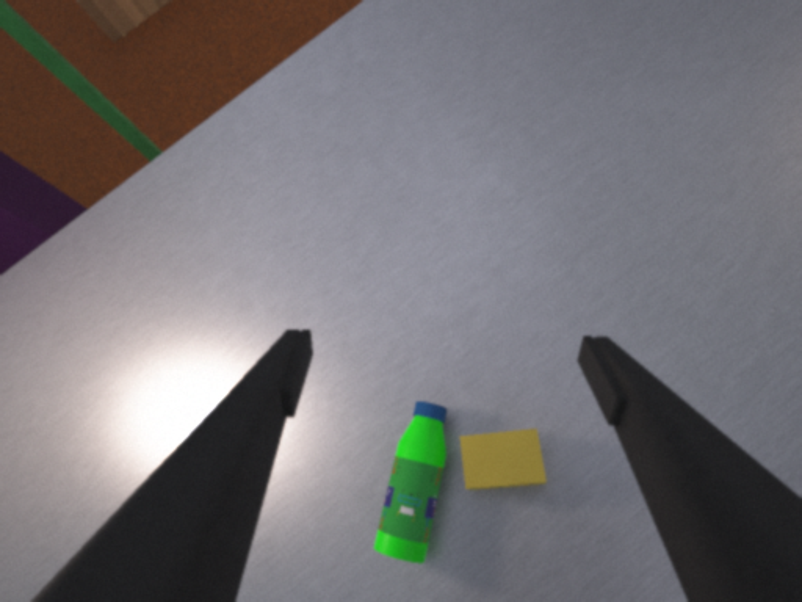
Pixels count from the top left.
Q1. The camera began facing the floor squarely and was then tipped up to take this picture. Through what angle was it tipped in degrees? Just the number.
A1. 27

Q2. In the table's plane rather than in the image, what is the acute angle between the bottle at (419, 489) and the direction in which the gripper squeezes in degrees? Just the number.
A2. 77

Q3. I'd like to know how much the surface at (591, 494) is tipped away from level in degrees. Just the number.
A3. 0

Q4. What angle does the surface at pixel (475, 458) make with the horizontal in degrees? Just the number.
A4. 0

